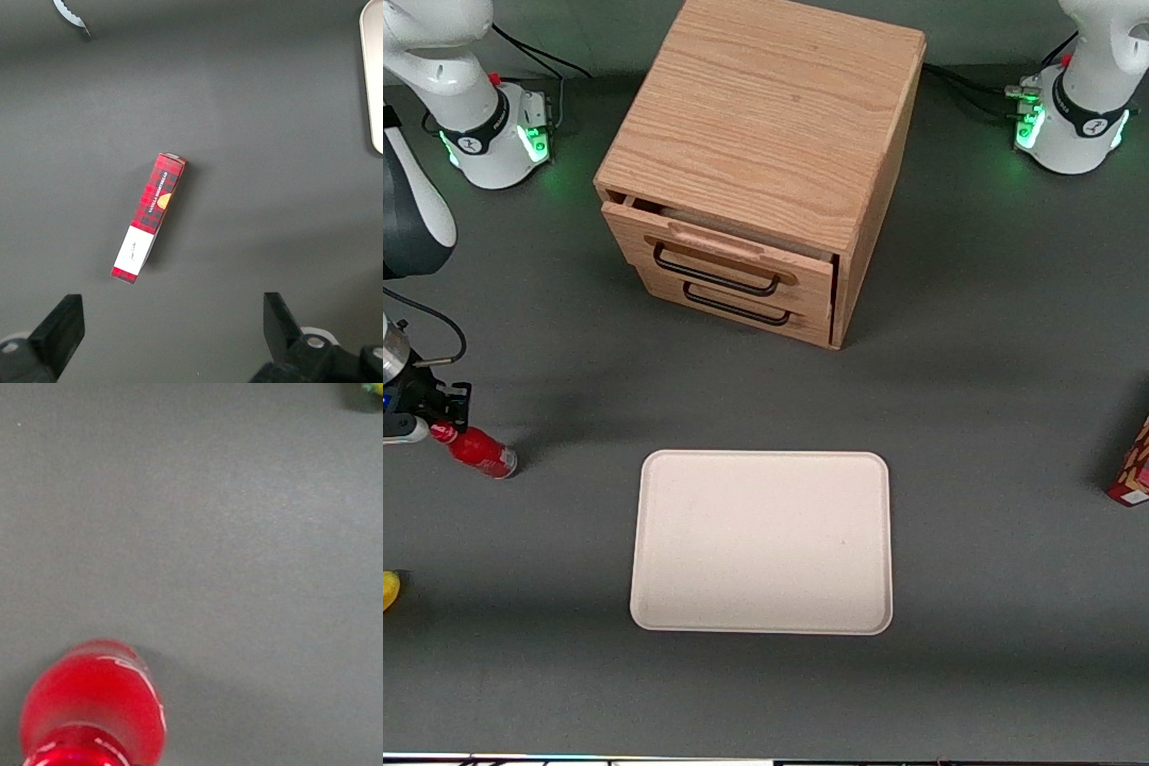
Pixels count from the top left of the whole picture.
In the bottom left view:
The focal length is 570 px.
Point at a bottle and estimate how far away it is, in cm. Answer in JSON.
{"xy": [89, 706], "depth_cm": 17.2}
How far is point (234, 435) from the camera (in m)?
0.33
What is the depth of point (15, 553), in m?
0.33
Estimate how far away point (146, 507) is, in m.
0.33
